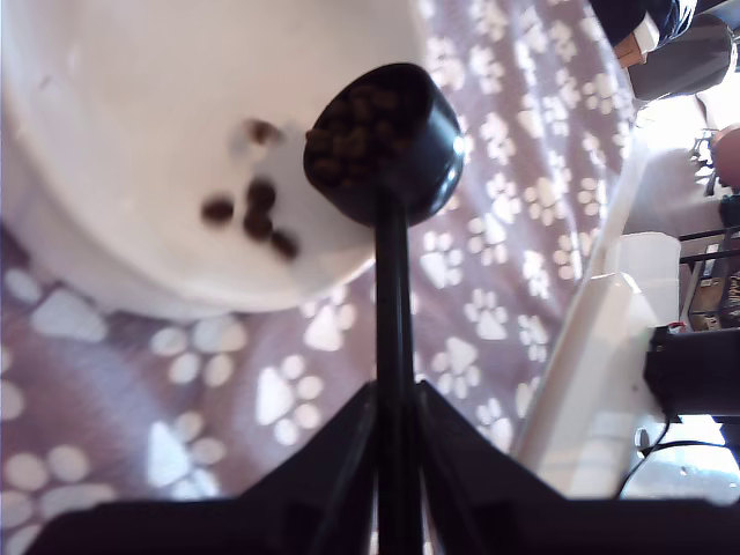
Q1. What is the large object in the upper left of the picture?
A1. It is a white bowl.

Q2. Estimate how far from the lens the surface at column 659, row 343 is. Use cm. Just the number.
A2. 39.3

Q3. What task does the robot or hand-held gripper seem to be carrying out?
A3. It seems to be using a black scoop to move brown, kibble-like pieces into or out of a white bowl.

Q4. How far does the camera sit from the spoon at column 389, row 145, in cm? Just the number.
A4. 14.3

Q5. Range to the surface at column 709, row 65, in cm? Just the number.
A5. 210.6

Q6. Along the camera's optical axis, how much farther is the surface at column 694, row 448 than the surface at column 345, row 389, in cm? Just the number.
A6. 20.0

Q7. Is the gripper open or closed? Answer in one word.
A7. Closed

